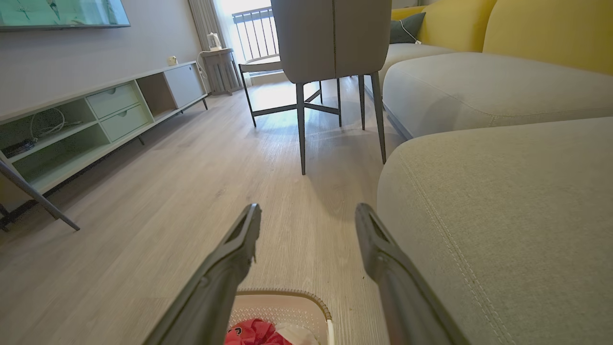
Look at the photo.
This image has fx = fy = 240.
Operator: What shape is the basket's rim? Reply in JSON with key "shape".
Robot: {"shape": "rounded rectangle"}
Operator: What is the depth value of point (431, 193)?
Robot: Looks like 35.7 cm.
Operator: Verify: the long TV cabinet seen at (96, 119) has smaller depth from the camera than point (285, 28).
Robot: No
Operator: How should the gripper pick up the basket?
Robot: Grip its rim and keep it level.
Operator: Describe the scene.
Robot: A living room with a light wood floor has a grey and yellow sofa on the right and a long low cabinet along the left wall. A chair stands in the middle, with a window and railing beyond it. In the foreground, two dark gripper fingers reach over a basket holding something red.
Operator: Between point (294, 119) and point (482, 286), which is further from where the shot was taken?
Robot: Point (294, 119) is deeper.
